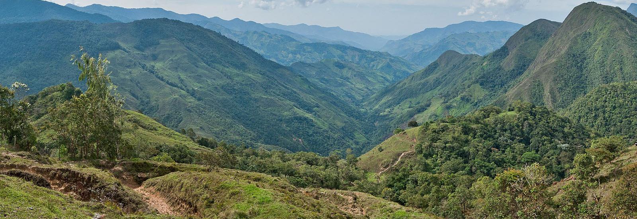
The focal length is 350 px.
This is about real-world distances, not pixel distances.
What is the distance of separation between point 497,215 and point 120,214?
37.0m

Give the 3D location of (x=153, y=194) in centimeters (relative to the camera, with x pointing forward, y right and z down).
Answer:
(3809, -1807, 928)

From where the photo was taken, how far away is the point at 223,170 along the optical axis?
5116 cm

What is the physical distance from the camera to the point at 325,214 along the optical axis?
3491 centimetres

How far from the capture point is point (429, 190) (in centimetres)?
6700

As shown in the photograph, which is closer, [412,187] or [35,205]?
[35,205]

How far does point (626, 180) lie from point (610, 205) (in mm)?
4813

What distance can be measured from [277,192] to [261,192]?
347 cm

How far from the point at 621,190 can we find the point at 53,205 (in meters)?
49.7

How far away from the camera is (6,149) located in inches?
1598

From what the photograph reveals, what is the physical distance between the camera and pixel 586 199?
1533 inches

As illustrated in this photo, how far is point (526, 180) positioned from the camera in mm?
40031

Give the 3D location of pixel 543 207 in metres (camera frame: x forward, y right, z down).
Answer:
(35.78, 23.09, 10.07)

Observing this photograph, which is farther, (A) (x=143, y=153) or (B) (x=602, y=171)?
(A) (x=143, y=153)

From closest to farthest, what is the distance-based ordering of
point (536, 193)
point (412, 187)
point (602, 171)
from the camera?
point (536, 193)
point (602, 171)
point (412, 187)

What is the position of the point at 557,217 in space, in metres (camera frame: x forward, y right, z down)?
(36.91, 25.34, 11.44)

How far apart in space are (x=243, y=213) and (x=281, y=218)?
10.6 ft

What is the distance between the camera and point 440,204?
58.4m

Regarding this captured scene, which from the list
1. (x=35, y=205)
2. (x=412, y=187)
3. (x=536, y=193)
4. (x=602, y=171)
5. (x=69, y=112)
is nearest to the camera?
(x=35, y=205)

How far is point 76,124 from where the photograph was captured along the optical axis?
45750 mm

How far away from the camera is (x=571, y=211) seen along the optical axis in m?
38.1

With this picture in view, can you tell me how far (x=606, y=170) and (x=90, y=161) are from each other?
75704 millimetres

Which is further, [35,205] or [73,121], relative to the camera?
[73,121]
